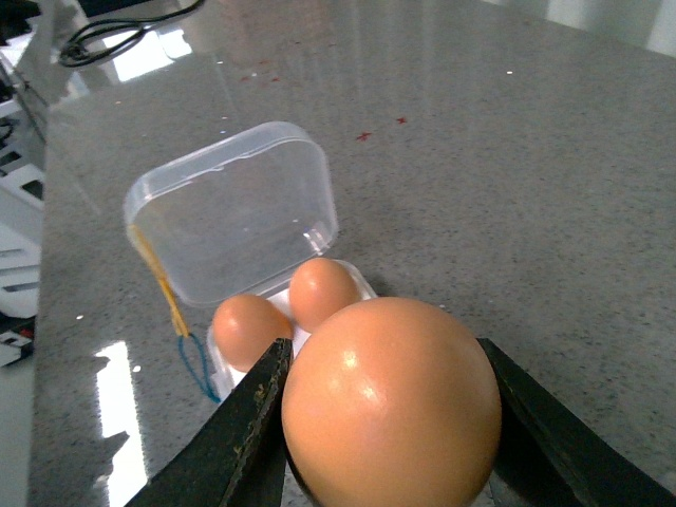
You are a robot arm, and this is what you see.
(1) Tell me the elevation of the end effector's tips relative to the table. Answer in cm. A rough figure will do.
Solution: The drop is 14 cm.
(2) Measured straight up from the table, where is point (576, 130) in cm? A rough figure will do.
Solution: Its height is 0 cm.
